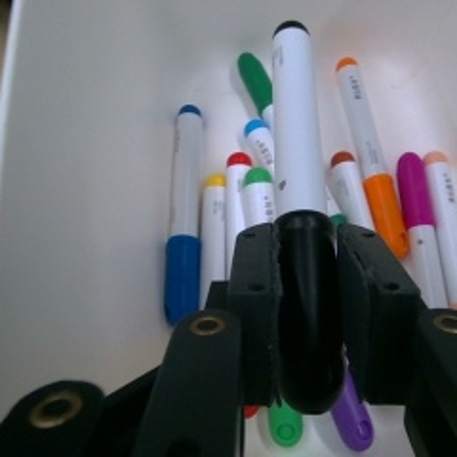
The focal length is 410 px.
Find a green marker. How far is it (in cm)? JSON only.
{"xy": [284, 417], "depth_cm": 18.8}
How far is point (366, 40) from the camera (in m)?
0.26
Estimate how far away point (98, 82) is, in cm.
14.7
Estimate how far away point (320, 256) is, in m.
0.10
